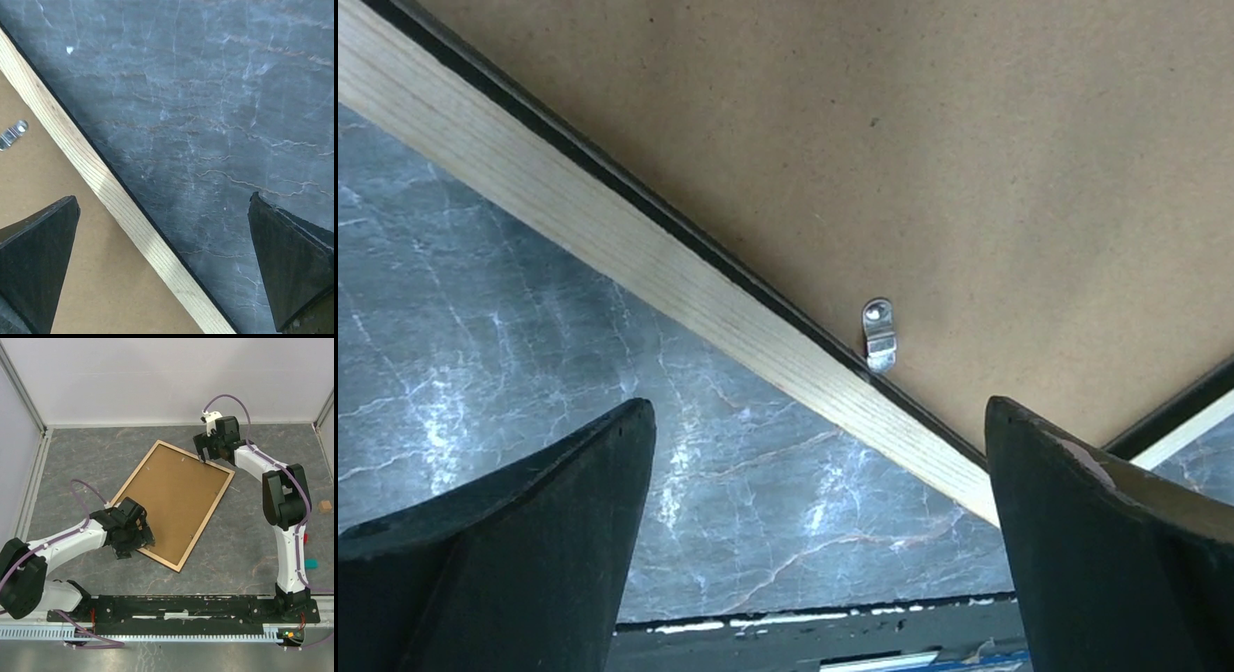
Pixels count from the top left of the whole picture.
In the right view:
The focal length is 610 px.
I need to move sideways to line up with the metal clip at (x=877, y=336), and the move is 1.6 centimetres right.
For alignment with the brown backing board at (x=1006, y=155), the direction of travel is right.
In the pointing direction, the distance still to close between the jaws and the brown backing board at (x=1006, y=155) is 4.1 centimetres.
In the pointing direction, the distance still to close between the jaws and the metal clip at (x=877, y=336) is 2.2 centimetres.
